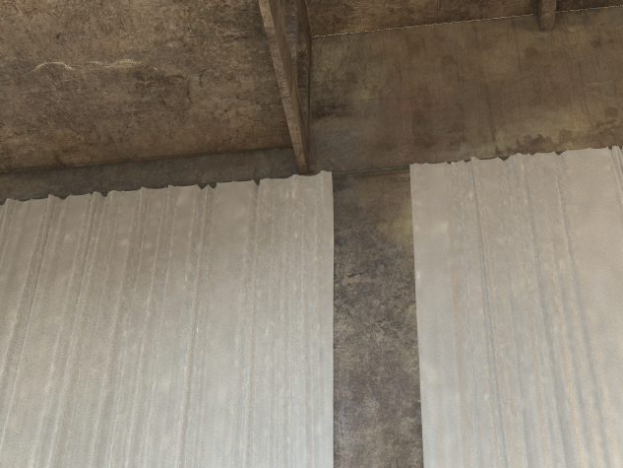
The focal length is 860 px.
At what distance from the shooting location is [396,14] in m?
12.8

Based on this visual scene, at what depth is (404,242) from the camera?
10.4m

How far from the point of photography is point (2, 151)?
12.0m

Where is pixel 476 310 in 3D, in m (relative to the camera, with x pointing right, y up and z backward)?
(1.82, -0.84, -9.42)

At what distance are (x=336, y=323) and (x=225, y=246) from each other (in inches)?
68.9

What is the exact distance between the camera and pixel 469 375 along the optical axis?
902 centimetres

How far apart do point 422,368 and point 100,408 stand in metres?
3.51

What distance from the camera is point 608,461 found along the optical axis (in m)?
8.08

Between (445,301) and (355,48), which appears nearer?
(445,301)

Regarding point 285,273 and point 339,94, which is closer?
point 285,273

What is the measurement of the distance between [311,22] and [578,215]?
5.07 m

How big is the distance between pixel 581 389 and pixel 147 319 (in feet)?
16.1

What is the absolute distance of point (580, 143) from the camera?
11037mm

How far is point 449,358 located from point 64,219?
5.30 m

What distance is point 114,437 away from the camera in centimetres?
911

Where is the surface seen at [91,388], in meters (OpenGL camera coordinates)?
(-2.43, -1.71, -9.58)

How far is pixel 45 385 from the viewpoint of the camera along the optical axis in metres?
9.73

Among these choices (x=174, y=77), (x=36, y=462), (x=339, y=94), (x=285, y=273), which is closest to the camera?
(x=36, y=462)

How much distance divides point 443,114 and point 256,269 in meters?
3.44

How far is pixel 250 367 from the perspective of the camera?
9380 mm

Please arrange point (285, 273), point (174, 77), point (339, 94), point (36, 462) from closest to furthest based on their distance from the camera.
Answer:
point (36, 462), point (285, 273), point (174, 77), point (339, 94)

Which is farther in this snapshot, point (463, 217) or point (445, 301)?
point (463, 217)

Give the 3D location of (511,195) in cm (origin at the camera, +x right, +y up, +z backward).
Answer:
(240, 46, -1043)
